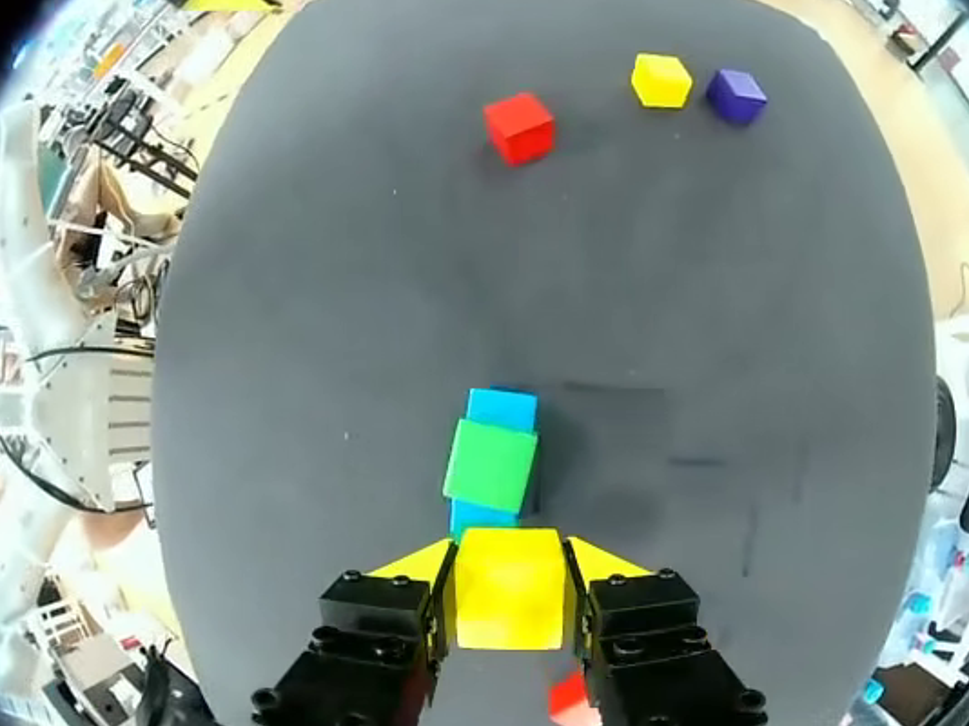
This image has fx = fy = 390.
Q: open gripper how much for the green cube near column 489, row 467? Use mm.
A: 29 millimetres
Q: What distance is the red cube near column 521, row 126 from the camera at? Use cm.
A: 16.9 centimetres
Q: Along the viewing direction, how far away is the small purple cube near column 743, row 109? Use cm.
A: 17.6 centimetres
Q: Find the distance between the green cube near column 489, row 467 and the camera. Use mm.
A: 138 millimetres
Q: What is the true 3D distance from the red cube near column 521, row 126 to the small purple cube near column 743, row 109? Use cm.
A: 16.7 centimetres
